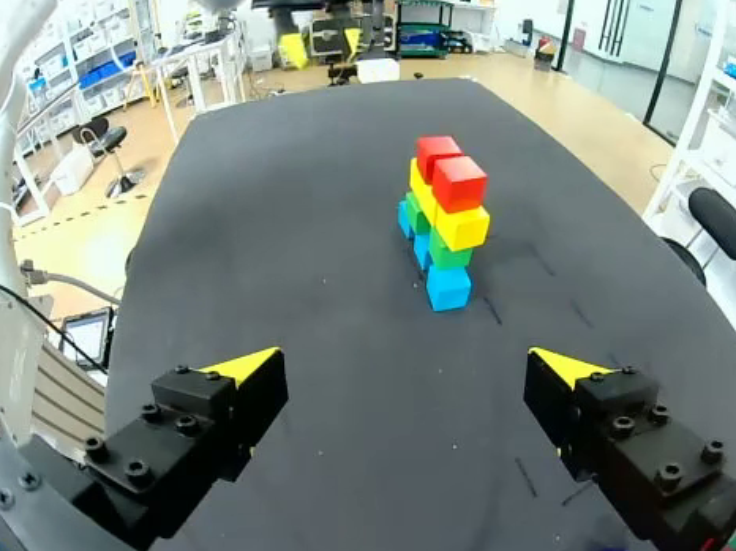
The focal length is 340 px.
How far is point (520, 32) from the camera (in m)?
4.203
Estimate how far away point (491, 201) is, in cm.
41.2
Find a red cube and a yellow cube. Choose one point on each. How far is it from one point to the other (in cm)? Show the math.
Red cube: at (458, 177), depth ≈ 23.3 cm
Yellow cube: at (461, 231), depth ≈ 25.0 cm
Gap in the image plane ≈ 3.8 cm
Depth gap = 25.0 − 23.3 = 1.7 cm
Straight-line distance = √(gap in the image plane² + depth gap²) = √(3.8² + 1.7²) = 4.2 cm
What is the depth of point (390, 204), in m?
0.396
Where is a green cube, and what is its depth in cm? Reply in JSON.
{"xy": [447, 259], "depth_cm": 27.6}
